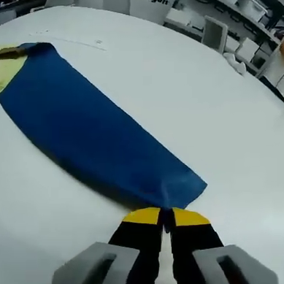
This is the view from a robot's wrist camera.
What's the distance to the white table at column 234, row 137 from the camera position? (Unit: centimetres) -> 24.5
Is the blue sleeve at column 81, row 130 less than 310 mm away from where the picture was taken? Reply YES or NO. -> YES.
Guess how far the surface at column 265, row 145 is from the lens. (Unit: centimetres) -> 27.0
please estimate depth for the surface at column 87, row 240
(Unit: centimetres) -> 10.4
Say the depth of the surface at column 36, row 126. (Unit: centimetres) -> 14.7
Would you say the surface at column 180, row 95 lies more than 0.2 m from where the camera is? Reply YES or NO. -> YES.
